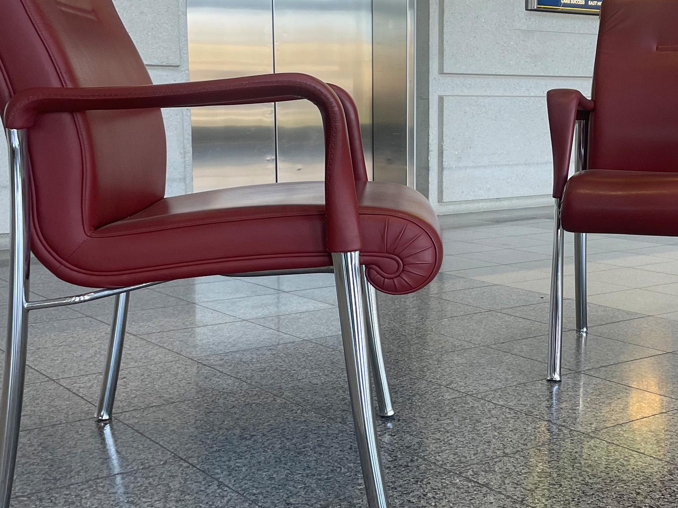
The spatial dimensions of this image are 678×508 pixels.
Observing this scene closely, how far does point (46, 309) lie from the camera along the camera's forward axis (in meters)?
2.80

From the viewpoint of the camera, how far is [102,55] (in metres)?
1.40

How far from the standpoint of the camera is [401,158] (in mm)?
4957

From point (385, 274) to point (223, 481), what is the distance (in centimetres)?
46

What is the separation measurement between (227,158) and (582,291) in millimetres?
2621

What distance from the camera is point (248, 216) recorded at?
1172mm

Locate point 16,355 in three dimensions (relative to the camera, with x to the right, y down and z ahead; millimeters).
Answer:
(-430, 136, 1211)

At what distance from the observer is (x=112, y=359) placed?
1655 mm

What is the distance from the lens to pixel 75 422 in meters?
1.70

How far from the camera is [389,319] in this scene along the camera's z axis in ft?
8.14

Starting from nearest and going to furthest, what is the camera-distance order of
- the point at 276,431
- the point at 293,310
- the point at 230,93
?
1. the point at 230,93
2. the point at 276,431
3. the point at 293,310

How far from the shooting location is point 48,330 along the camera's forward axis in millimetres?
2415

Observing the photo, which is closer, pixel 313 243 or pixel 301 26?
pixel 313 243

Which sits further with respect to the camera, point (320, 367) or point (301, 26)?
point (301, 26)

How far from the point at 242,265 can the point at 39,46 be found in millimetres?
396

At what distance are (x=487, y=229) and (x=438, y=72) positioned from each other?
3.24ft

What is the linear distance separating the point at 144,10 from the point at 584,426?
306cm

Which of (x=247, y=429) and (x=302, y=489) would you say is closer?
(x=302, y=489)

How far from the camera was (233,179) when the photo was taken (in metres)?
4.56

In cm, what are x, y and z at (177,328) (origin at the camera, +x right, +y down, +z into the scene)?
(-44, 20, 243)

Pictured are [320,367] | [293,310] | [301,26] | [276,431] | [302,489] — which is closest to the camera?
[302,489]

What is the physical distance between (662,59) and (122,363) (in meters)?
1.54

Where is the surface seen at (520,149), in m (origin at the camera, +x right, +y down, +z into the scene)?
(1.09, -0.62, 5.22)
